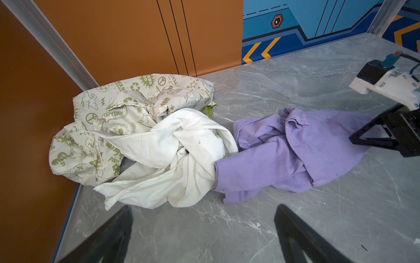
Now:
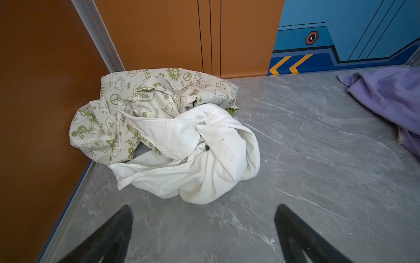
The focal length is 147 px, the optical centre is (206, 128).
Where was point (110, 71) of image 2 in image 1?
[82, 88]
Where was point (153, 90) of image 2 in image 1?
[125, 106]
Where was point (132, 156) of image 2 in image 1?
[118, 172]
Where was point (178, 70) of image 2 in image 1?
[151, 76]
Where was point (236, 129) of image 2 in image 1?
[211, 130]
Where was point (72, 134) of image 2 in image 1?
[52, 163]
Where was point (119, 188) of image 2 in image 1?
[107, 209]
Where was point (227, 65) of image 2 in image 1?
[201, 61]
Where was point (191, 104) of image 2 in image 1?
[164, 113]
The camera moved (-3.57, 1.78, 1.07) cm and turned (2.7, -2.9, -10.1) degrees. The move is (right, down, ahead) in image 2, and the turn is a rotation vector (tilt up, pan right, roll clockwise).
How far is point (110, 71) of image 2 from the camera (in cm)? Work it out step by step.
Same point in image 1: (82, 88)
Lens distortion: small
Corrected for the turn = (82, 88) rotated by (-2.7, 2.9, 10.1) degrees = (104, 77)
Disparity in x = 104 - 110 = -6 px, too small to triangulate
Estimated depth: about 56.9 cm
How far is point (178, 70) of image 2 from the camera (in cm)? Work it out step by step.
Same point in image 1: (151, 76)
Lens distortion: small
Corrected for the turn = (151, 76) rotated by (-2.7, 2.9, 10.1) degrees = (169, 77)
Disparity in x = 169 - 178 = -9 px, too small to triangulate
Estimated depth: about 53.6 cm
